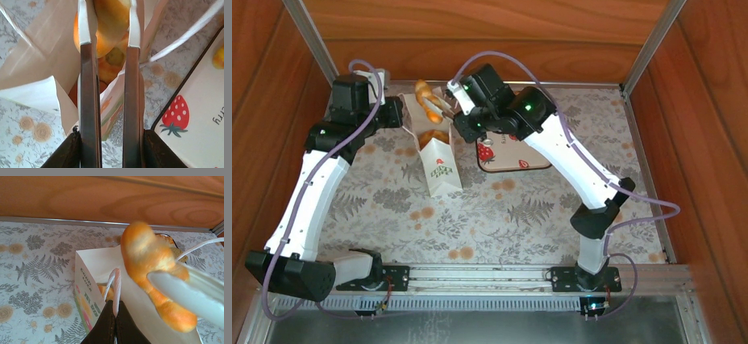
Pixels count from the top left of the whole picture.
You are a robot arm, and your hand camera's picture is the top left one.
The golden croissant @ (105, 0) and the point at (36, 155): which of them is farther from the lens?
point at (36, 155)
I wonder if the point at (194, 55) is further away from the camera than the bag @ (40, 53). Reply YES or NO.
YES
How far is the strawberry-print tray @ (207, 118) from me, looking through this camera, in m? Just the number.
0.416
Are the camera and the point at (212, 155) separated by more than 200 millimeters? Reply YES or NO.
YES
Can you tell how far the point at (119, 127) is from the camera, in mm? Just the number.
416
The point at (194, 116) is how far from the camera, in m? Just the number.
0.417
